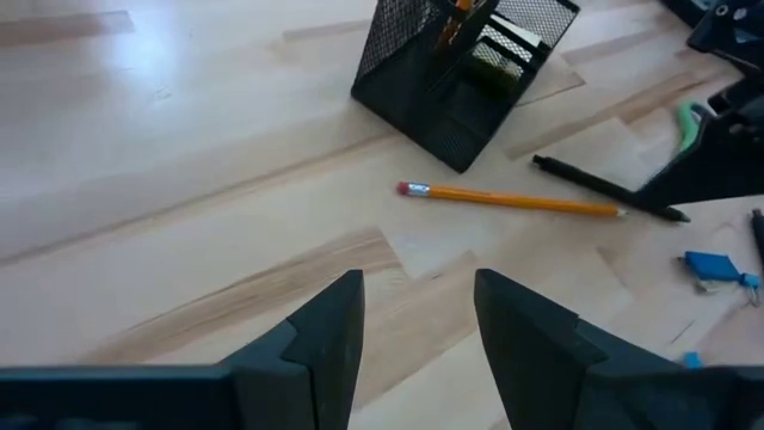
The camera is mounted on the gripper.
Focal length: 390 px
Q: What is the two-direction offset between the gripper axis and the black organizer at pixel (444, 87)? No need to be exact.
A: Shift 4 centimeters to the right and 5 centimeters up.
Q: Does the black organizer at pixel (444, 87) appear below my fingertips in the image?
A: No.
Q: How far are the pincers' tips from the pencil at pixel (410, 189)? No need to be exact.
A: Distance is 15 centimeters.
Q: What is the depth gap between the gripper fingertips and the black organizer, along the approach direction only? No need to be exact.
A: Roughly 24 centimeters ahead of the tips.
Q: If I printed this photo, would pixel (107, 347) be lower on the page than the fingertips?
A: Yes.
